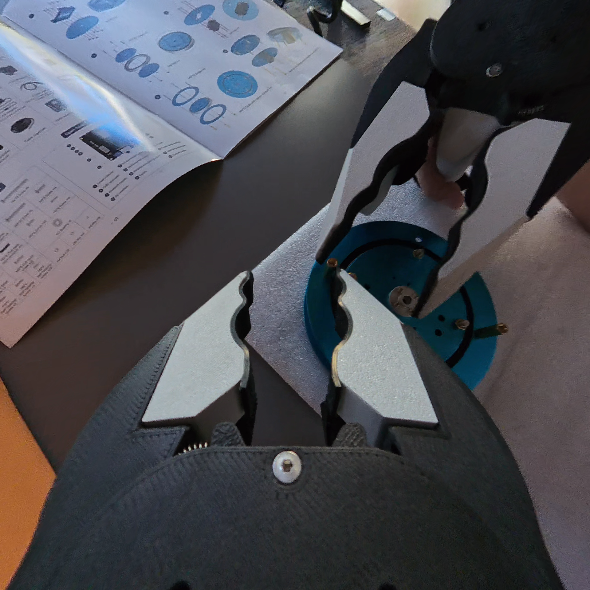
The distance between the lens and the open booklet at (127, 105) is 220 millimetres.
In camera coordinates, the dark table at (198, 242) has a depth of 190 millimetres.
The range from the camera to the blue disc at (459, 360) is 145 millimetres.
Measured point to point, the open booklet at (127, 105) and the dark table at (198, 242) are 151 millimetres apart.
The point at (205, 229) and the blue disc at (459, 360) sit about 195 millimetres from each other.
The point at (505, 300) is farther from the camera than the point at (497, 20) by 74 millimetres.
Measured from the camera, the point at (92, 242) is 172 millimetres away.
